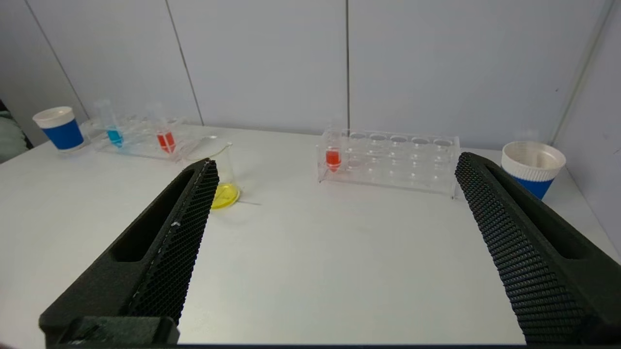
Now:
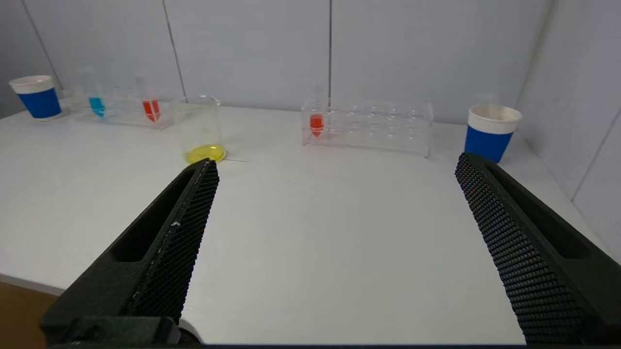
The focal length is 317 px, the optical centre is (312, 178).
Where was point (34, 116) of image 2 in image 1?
[57, 147]
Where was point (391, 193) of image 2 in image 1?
[412, 250]
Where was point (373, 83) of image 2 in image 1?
[395, 106]
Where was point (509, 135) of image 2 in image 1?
[549, 182]
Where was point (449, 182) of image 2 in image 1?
[478, 235]
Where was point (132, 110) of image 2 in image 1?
[148, 141]
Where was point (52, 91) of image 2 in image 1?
[73, 122]
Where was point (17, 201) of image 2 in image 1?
[37, 255]
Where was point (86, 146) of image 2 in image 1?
[104, 184]
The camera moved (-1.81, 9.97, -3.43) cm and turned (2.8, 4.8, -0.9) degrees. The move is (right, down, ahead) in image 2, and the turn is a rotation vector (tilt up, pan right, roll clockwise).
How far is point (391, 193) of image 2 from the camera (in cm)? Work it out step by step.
Match in image 1: (412, 250)
Lens distortion: small
Corrected for the turn = (412, 250) rotated by (-2.8, -4.8, 0.9) degrees = (383, 266)
Disparity in y = 266 - 193 = 73 px
Pixels from centre = 266 - 178 = 88 px
Depth = (focal length * move down - pixels from centre * move ahead) / disparity = (317 * 9.97 - 88 * (-3.43)) / 73 = (3160.49 - (-301.84)) / 73 = 3462.33 / 73 = 47.4 cm
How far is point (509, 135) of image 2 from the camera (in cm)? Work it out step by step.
Match in image 1: (549, 182)
Lens distortion: small
Corrected for the turn = (549, 182) rotated by (-2.8, -4.8, 0.9) degrees = (510, 200)
Disparity in y = 200 - 135 = 65 px
Pixels from centre = 200 - 178 = 22 px
Depth = (focal length * move down - pixels from centre * move ahead) / disparity = (317 * 9.97 - 22 * (-3.43)) / 65 = (3160.49 - (-75.46)) / 65 = 3235.95 / 65 = 49.8 cm
